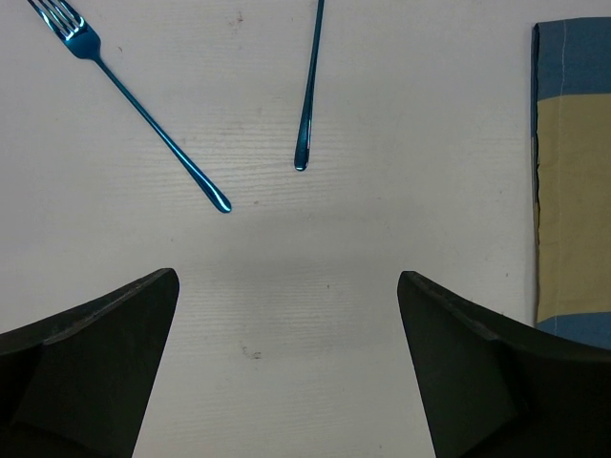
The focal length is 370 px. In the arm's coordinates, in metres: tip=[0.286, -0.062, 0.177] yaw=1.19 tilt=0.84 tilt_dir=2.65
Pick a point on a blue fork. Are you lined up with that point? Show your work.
Blue fork: pixel (142, 114)
Spot straight below the gripper: (272, 246)
Error right in the picture ≈ -0.102 m
Error up in the picture ≈ 0.104 m
Picture right, in the arm's axes = (cos(yaw), sin(yaw)) = (cos(1.19), sin(1.19)) = (0.372, 0.928)
Picture up, in the arm's axes = (-sin(yaw), cos(yaw)) = (-0.928, 0.372)
Move = error right * picture right + error up * picture up = -0.102 * (0.372, 0.928) + 0.104 * (-0.928, 0.372) = (-0.134, -0.056) m
New position = tip + move = (0.286, -0.062) + (-0.134, -0.056) = (0.152, -0.118) m
Length of the move = sqrt((-0.134)^2 + (-0.056)^2) = 0.145 m
Lined up (within 0.02 m)? 0.145 >= 0.02, so no
